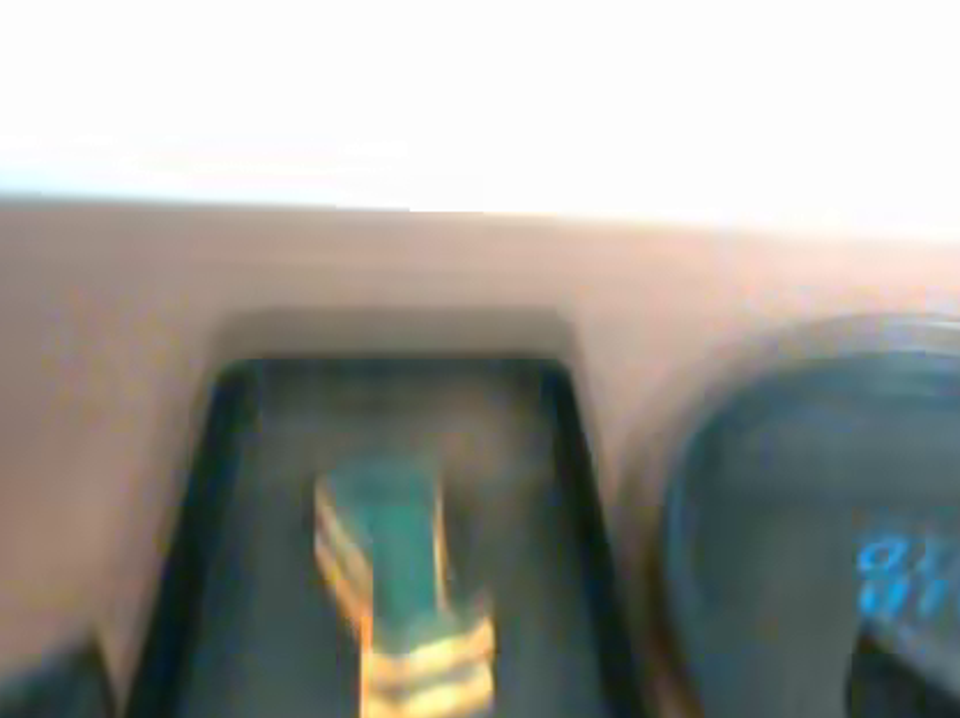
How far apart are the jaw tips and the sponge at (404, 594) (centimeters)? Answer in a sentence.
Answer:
The distance separating the sponge at (404, 594) from the fingertips is 21.1 cm.
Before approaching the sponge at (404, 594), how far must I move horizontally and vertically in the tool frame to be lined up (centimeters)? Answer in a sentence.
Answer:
It's 3.2 cm to the left and 12.7 cm down in the gripper's frame.
